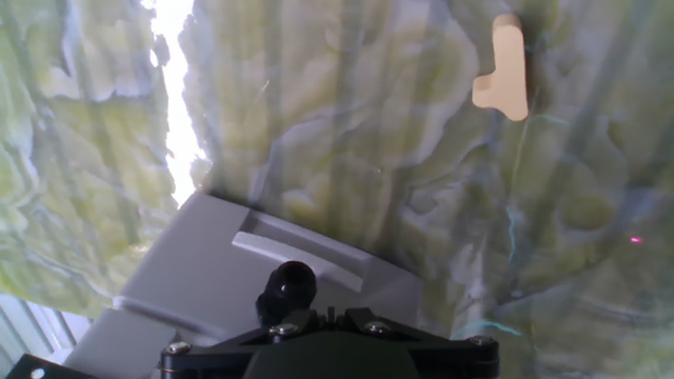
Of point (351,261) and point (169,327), point (351,261) is lower.
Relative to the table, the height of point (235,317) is 99 millimeters.
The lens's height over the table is 222 millimeters.
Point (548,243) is 0 millimeters above the table.
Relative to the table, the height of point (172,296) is 99 millimeters.
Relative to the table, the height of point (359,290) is 52 millimeters.
